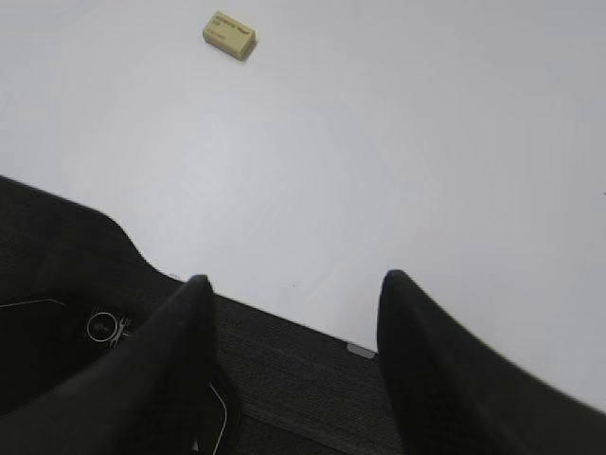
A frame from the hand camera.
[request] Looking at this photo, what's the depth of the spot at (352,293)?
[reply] Roughly 30.0 cm.
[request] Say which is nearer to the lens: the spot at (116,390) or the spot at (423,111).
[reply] The spot at (116,390) is closest.
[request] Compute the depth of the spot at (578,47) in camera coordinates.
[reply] The depth is 36.0 cm.
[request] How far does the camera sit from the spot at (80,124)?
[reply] It's 31.7 cm away.
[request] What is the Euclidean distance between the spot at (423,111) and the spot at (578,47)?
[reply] Straight line: 13.7 cm.
